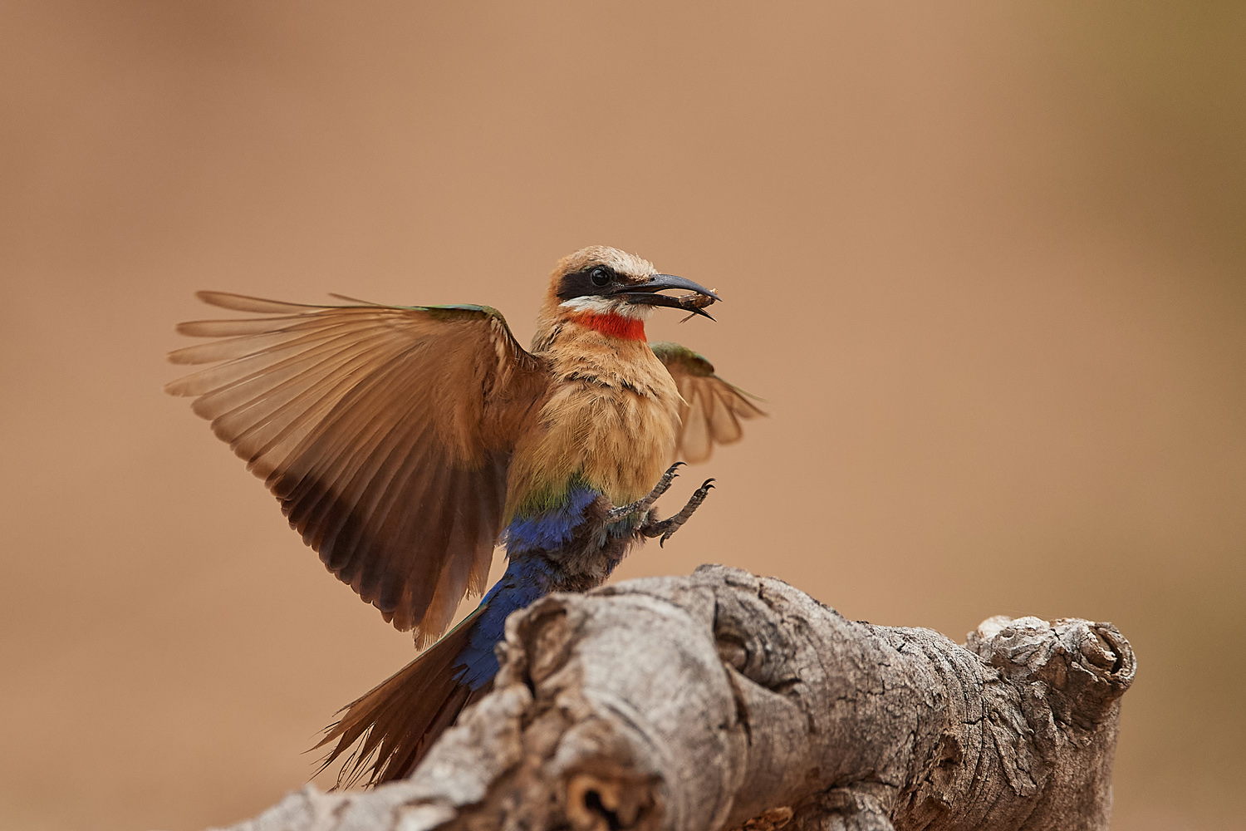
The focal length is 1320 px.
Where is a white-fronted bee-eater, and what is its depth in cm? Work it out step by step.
Location: (461, 459)
Edges: (286, 514), (715, 376)
Size in pixels = √((715 - 286)² + (514 - 376)²) = 451 px
Actual size ≈ 15.5 cm
Distance = focal length × actual size / size in pixels = 1320 × 15.5 / 451 = 45.4 cm
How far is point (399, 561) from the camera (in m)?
0.461
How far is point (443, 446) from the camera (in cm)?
46.5
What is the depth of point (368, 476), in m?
0.453
